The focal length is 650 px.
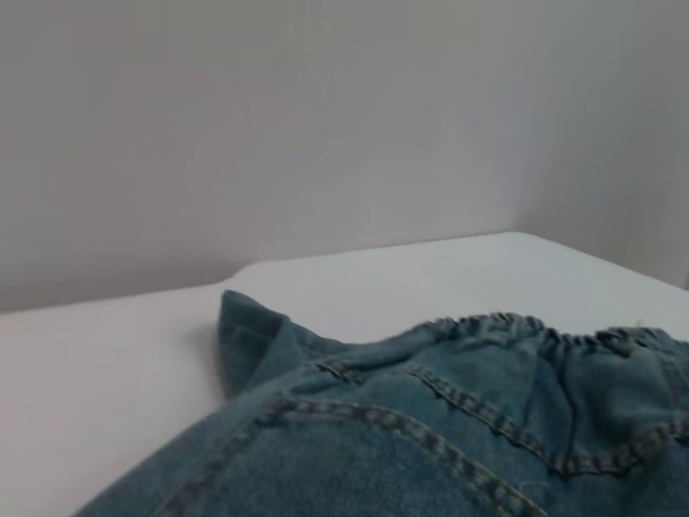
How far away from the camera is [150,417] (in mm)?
295

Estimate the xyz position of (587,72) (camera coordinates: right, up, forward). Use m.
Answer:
(0.267, 0.202, 0.708)

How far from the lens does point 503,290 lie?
530mm

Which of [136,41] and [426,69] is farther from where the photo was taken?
[426,69]

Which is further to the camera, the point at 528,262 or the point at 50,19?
the point at 528,262

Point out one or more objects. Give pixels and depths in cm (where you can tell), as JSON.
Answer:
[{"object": "shorts", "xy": [355, 441]}, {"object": "grey wall", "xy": [268, 128], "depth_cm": 46.6}, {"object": "waist", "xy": [538, 329]}]

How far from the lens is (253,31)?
432 mm

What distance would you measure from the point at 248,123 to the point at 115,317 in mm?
159

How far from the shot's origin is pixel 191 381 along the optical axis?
0.329 meters

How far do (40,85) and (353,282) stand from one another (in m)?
0.249

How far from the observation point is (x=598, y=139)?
76.7cm

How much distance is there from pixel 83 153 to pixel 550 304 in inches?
13.86

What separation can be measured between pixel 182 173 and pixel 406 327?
0.178m

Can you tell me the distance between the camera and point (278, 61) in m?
0.453

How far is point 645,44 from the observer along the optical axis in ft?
2.498

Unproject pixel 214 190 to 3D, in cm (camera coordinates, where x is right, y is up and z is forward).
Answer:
(-8.5, 4.9, 45.4)

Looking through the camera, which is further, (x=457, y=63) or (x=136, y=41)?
(x=457, y=63)

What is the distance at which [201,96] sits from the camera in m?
0.423
